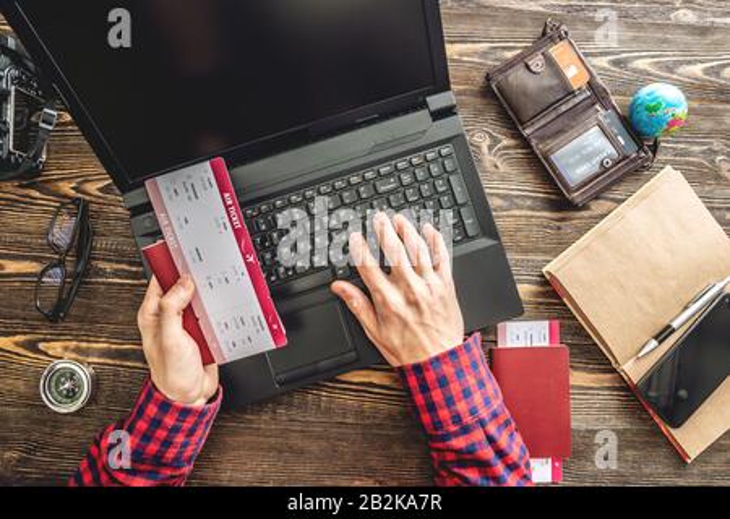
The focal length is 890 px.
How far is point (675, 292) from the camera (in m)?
0.935
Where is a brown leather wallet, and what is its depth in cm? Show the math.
Pixel: (568, 115)
Opposite edges: (523, 51), (614, 182)
Size in pixels = sqrt((614 - 523)^2 + (182 - 51)^2) = 160 px
Physical size ≈ 17.0 cm
Distance = focal length * physical size / size in pixels = 890 * 17.0 / 160 = 94.6 cm
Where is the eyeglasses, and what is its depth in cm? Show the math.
Pixel: (67, 261)
Opposite edges: (51, 320), (80, 198)
Size in pixels = sqrt((80 - 51)^2 + (320 - 198)^2) = 125 px
Physical size ≈ 13.4 cm
Distance = focal length * physical size / size in pixels = 890 * 13.4 / 125 = 95.4 cm
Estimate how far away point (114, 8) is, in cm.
71.5
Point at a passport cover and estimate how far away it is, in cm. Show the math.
Pixel: (167, 283)
Opposite edges: (151, 245), (210, 364)
Size in pixels = sqrt((210 - 151)^2 + (364 - 245)^2) = 133 px
Physical size ≈ 12.6 cm
Distance = focal length * physical size / size in pixels = 890 * 12.6 / 133 = 84.3 cm
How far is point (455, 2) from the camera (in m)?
0.977
